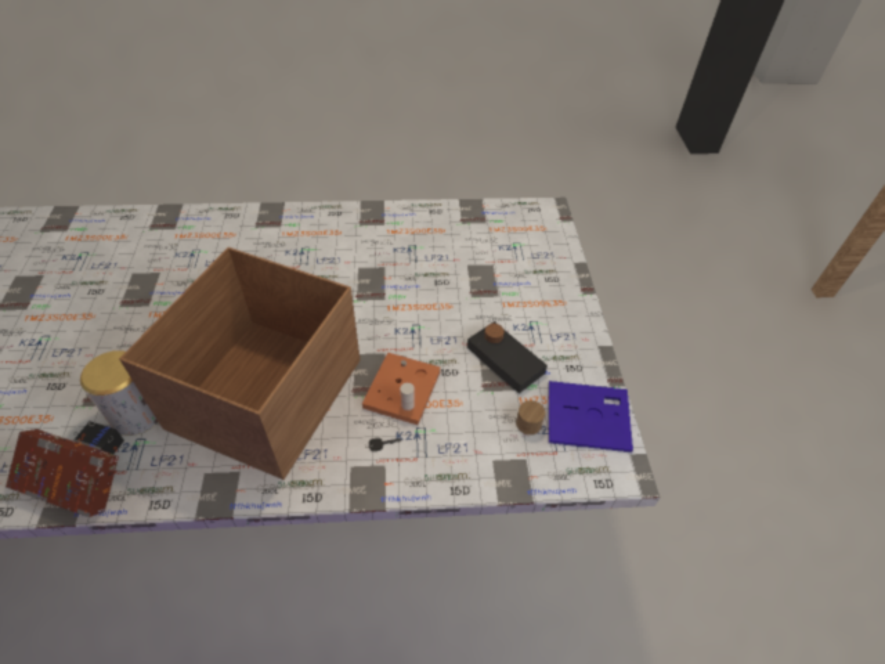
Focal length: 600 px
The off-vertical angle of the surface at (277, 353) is 90 degrees.
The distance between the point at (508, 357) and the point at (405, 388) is 180 millimeters.
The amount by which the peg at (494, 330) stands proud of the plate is 14 millimeters.
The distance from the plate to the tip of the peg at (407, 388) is 42 millimeters.
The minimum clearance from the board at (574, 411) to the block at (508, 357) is 16 millimeters.
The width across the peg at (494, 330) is 30 millimeters.
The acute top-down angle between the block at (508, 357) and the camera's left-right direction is 49 degrees.
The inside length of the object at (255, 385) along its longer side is 219 millimeters.
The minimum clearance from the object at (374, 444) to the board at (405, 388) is 30 millimeters.
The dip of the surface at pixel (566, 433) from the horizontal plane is 0 degrees.
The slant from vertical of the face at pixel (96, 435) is 90 degrees.
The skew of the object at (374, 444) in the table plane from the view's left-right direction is 13 degrees.
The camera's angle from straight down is 40 degrees.
